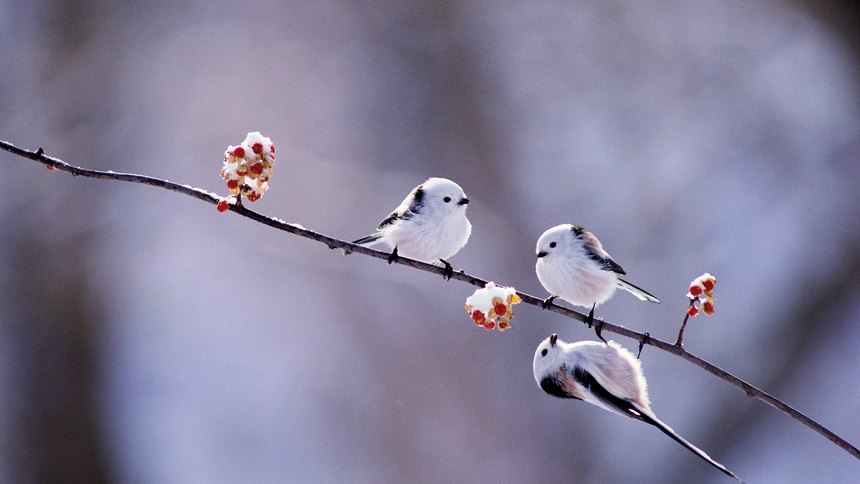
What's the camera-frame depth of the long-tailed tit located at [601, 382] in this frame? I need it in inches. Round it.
16 in

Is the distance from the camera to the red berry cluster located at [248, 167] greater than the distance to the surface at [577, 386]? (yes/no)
no

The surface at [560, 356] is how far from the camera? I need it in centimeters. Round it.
42 cm

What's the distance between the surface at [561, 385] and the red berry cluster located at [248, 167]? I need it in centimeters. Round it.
24 cm

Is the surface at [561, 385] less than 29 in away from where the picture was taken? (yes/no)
yes

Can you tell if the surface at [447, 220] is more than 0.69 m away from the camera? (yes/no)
no

